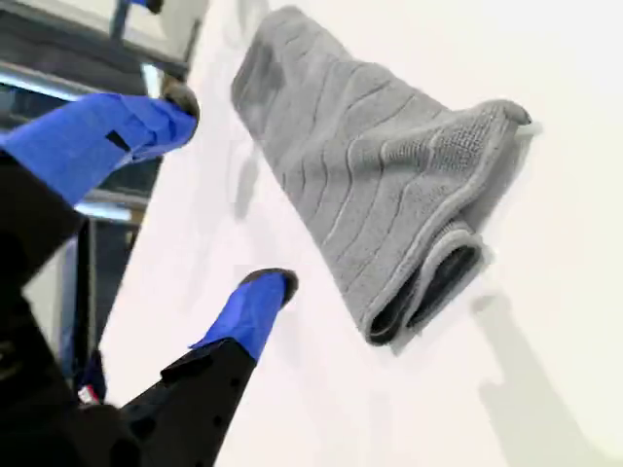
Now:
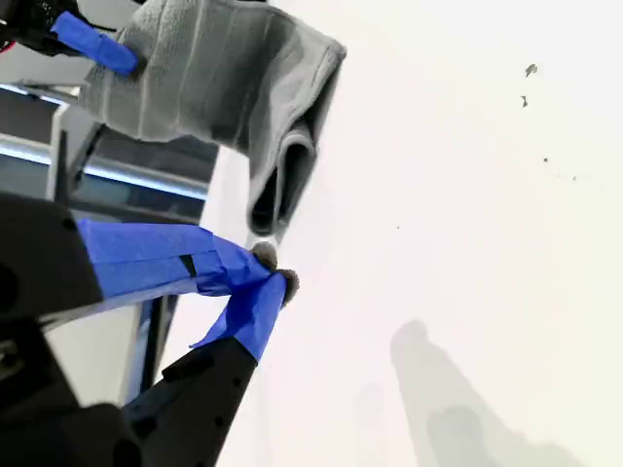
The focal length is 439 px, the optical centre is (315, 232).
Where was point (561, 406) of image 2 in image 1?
out of view
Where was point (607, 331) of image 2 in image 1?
out of view
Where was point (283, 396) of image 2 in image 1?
[338, 350]
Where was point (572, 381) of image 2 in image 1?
out of view
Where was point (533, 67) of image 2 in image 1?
out of view
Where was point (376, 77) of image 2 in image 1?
[445, 77]
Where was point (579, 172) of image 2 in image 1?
out of view
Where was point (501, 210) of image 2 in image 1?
[599, 228]
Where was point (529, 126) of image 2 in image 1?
out of view
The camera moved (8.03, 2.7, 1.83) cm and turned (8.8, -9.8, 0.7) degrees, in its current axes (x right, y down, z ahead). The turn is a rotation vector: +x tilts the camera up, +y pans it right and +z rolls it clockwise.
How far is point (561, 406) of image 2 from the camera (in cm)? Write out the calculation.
In image 1: out of view, so can't triangulate
Depth by eye: about 10.0 cm
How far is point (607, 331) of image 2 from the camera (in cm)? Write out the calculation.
In image 1: out of view, so can't triangulate
Depth by eye: about 9.3 cm
